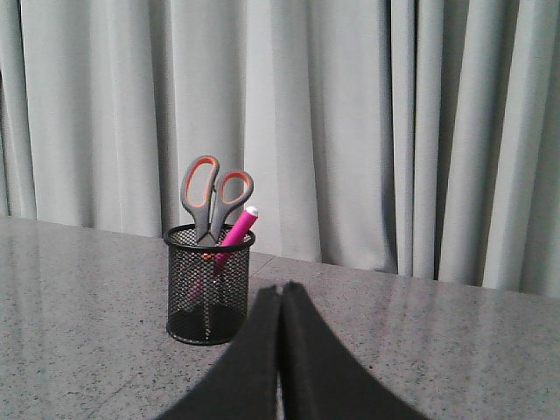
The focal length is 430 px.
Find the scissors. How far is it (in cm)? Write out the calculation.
Location: (208, 223)
Edge pixels: (183, 181), (229, 213)
Apparent size = sqrt((229 - 183)**2 + (213 - 181)**2) = 56 px
Actual size ~ 6.3 cm
Depth = focal length * actual size / apparent size = 430 * 6.3 / 56 = 48.4 cm
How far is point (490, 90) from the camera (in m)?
0.568
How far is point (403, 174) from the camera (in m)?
0.614
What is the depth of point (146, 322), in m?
0.443
